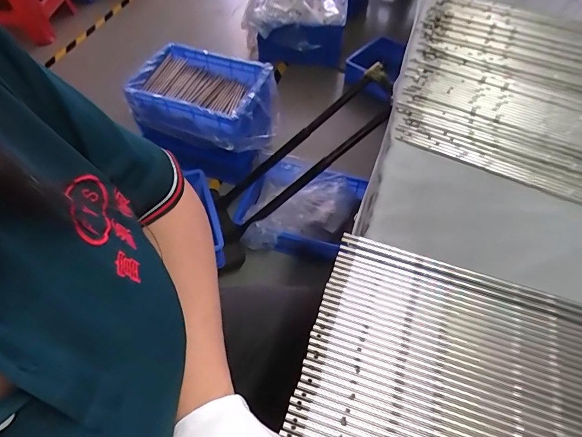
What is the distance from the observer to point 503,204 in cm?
41.5

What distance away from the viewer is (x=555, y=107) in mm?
505

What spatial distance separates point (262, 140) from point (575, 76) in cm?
84.1

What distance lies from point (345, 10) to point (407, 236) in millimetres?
1399

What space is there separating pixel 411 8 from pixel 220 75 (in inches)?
35.65

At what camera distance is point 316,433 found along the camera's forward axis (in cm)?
28.4

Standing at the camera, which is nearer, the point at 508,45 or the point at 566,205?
the point at 566,205

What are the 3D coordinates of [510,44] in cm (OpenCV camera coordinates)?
(32.2, -25.6, 56.5)

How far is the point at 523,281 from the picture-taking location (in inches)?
14.39

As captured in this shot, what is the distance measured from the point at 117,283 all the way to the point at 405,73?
1.629ft

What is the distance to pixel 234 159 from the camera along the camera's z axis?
1.28m

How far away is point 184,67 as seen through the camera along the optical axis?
1.28 m

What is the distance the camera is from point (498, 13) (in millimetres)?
603

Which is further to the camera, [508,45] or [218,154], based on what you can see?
[218,154]

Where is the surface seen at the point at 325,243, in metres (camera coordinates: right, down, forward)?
(0.103, 0.074, 1.141)

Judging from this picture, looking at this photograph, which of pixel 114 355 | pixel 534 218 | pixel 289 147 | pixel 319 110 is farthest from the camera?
pixel 319 110

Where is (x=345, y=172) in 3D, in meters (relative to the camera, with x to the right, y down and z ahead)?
(0.176, -0.148, 1.247)

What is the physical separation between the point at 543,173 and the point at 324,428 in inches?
14.86

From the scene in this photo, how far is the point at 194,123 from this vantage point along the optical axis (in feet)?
3.91

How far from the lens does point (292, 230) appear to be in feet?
3.79

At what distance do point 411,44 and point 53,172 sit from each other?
22.30 inches

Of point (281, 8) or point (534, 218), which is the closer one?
point (534, 218)

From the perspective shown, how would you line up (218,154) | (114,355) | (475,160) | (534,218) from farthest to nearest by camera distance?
(218,154) > (475,160) > (534,218) > (114,355)
